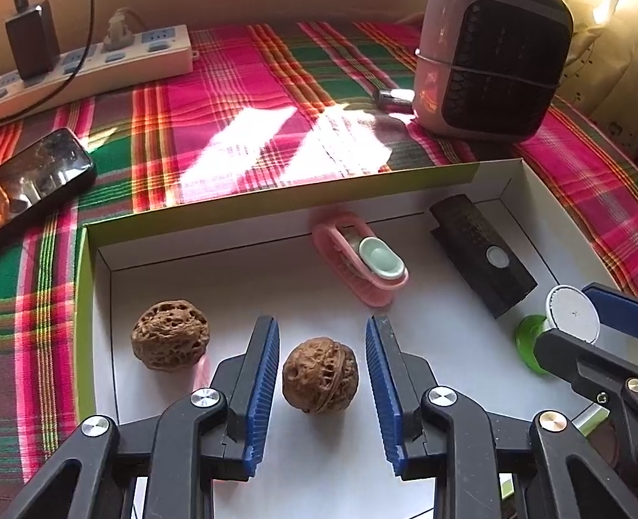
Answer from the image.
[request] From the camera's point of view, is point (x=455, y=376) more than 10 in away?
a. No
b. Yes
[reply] a.
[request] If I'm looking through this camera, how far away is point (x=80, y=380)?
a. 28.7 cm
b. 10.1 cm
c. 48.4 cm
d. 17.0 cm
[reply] b.
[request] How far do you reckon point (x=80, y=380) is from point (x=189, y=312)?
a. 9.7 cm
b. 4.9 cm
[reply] b.
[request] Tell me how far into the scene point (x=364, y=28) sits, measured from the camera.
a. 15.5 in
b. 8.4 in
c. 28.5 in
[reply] a.
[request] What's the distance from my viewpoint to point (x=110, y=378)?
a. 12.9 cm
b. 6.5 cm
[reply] a.
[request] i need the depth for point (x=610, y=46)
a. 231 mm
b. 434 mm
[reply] b.
